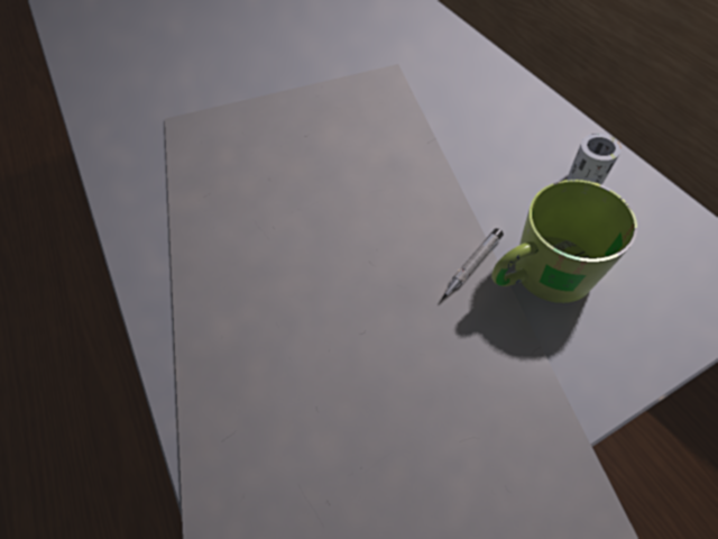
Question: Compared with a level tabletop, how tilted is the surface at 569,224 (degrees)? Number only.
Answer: 86

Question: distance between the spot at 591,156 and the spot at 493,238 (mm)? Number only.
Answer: 113

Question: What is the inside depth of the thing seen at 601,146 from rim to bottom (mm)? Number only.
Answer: 44

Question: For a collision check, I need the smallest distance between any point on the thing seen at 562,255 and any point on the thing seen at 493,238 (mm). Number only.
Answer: 18

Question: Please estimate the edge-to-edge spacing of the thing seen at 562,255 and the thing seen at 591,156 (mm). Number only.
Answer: 58

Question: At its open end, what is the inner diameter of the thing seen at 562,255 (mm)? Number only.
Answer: 72

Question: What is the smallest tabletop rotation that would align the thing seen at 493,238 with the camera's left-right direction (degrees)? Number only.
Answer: 49

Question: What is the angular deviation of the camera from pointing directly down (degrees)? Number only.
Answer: 32

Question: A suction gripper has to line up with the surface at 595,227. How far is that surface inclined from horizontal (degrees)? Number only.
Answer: 86

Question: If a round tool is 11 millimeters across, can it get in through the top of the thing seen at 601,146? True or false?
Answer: true

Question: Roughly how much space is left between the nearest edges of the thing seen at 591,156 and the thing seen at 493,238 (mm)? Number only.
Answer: 93

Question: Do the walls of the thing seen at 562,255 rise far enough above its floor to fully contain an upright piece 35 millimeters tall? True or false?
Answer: true

